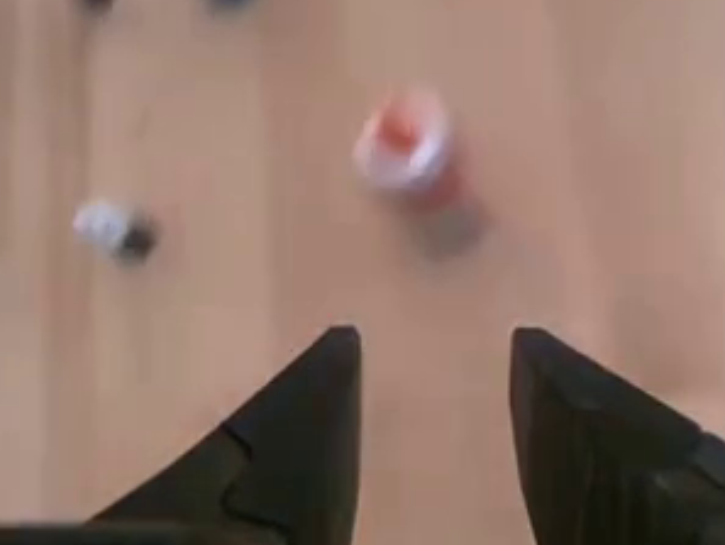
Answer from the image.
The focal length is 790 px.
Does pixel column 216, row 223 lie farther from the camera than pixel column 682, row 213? yep
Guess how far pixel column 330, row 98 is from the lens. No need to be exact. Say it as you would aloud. three hundred seventy-five millimetres
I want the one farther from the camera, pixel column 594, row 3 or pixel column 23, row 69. pixel column 23, row 69
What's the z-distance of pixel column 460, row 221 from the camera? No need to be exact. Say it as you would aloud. three hundred forty-seven millimetres
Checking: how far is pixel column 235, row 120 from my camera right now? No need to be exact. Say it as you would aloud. three hundred eighty-six millimetres
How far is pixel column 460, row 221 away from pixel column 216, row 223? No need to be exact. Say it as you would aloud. one hundred sixteen millimetres
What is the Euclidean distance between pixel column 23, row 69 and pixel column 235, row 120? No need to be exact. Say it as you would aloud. one hundred thirty-four millimetres
